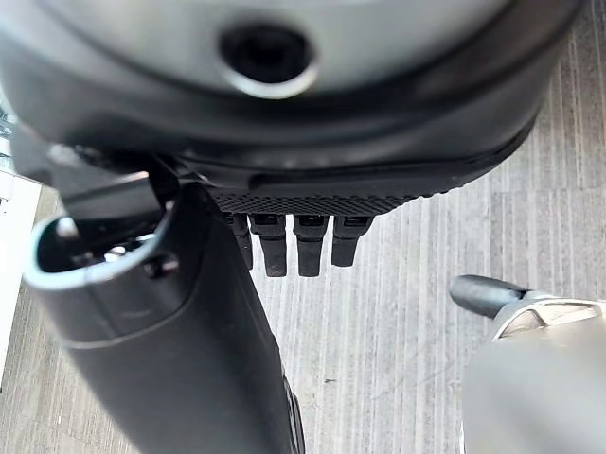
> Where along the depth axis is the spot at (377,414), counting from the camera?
about 58.0 centimetres
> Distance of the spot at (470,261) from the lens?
about 55.3 centimetres
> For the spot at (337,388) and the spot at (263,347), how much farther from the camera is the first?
about 54.5 centimetres
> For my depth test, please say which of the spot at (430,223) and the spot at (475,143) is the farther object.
the spot at (430,223)
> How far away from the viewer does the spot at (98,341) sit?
about 4.8 centimetres
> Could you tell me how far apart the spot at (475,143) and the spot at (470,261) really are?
about 57.0 centimetres
